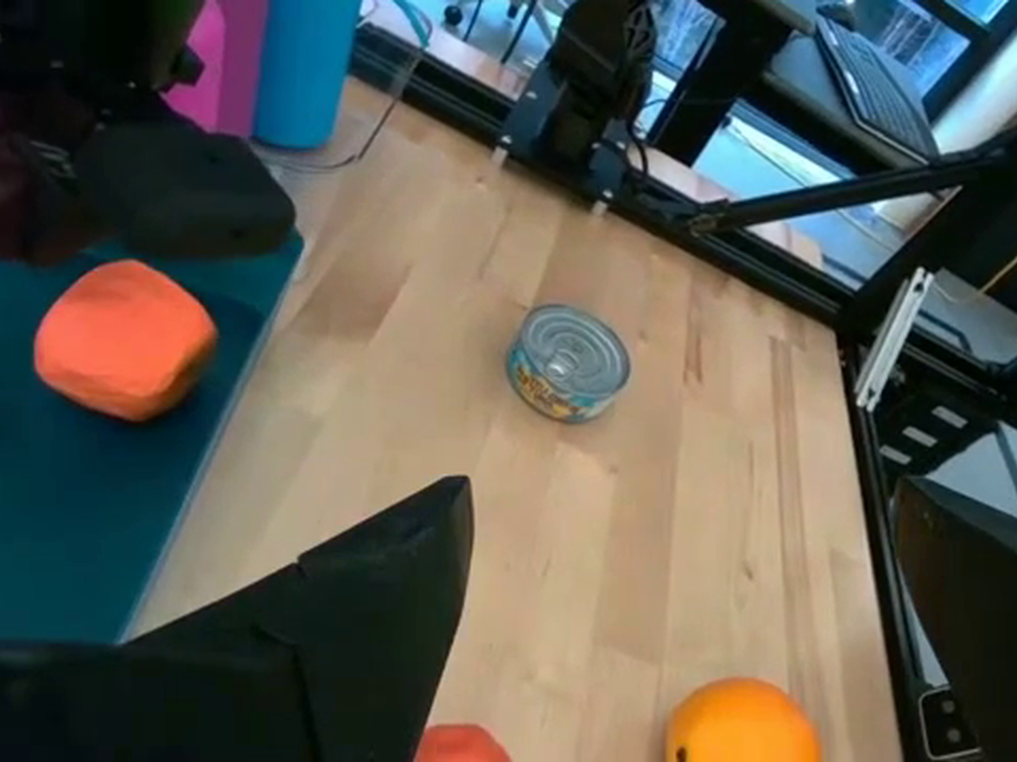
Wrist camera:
If I flick the orange at (740, 722) sideways toward whichever left-or-right border of the image is closest, does it go right or left? -> right
Reading the photo right to left like a line of Arabic text, do you come to the orange at (740, 722) after or before the photo's centre? -> before
